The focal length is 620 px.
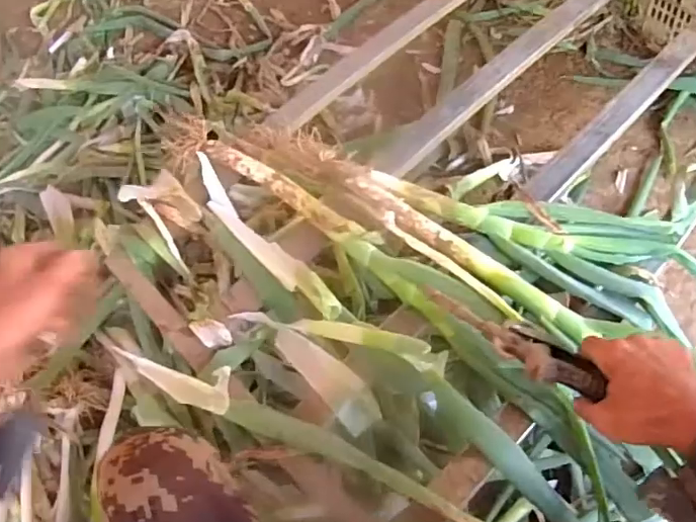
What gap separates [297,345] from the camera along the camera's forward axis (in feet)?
2.291

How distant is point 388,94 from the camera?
126.2 cm

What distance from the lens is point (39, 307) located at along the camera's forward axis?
15.87 inches

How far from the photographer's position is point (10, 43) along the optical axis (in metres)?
1.543

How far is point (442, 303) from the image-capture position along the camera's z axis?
0.644m

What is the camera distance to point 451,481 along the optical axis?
60.7 centimetres

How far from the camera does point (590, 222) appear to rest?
0.691 meters

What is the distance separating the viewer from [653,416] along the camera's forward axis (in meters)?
0.418
